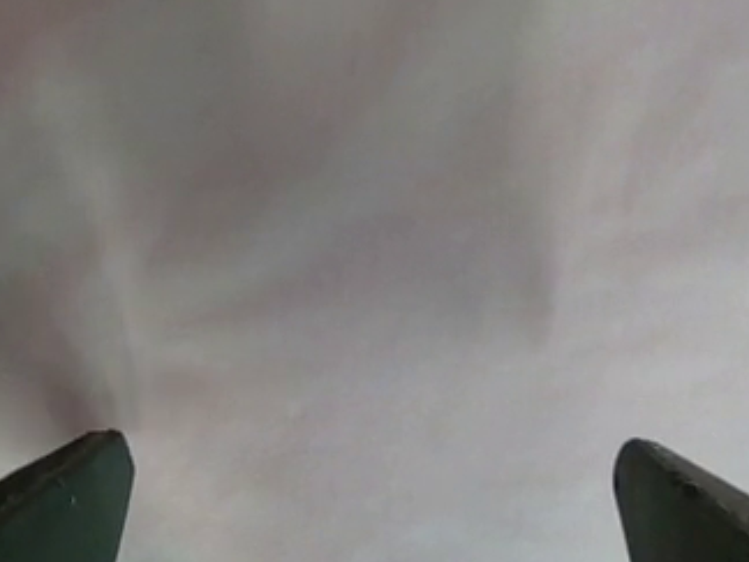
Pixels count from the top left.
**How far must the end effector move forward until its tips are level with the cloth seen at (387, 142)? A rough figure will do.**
0.03 meters

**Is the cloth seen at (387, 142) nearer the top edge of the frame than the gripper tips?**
yes

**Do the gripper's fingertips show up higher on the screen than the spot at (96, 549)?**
yes

